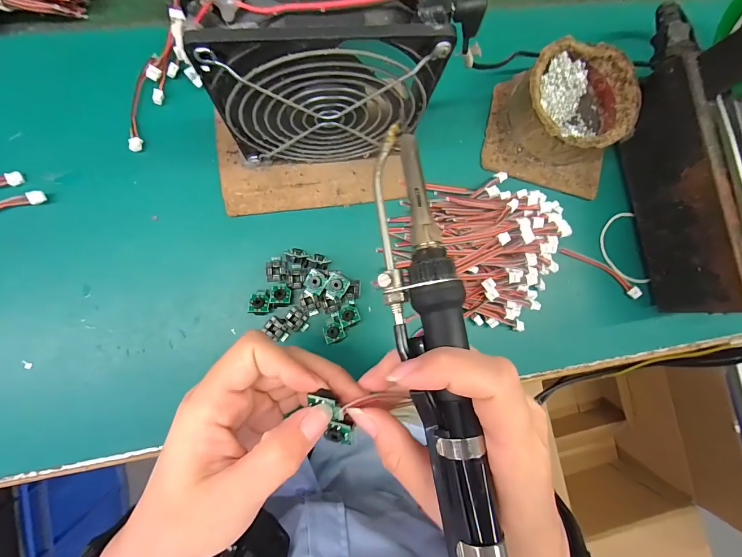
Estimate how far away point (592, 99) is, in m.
0.251
